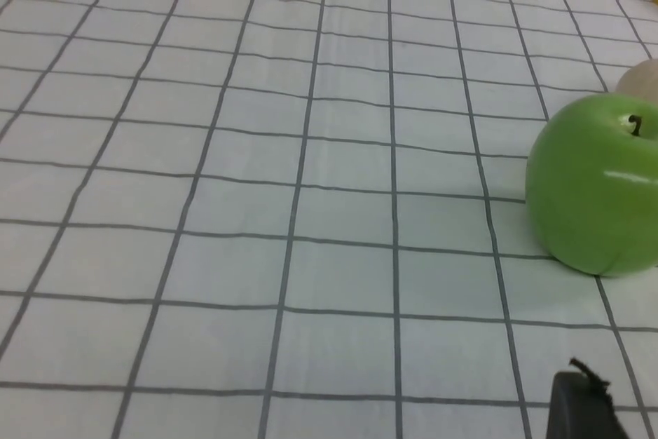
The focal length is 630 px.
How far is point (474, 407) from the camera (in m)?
0.24
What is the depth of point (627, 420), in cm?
24.2
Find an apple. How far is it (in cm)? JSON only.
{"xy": [618, 162], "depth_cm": 25.2}
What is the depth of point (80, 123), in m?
0.32
